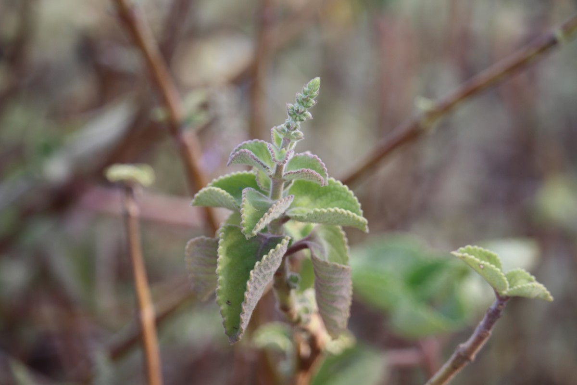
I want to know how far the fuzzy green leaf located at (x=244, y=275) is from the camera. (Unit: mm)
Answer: It's 342 millimeters away.
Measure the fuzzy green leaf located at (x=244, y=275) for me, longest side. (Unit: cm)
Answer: It's 4.1 centimeters long.
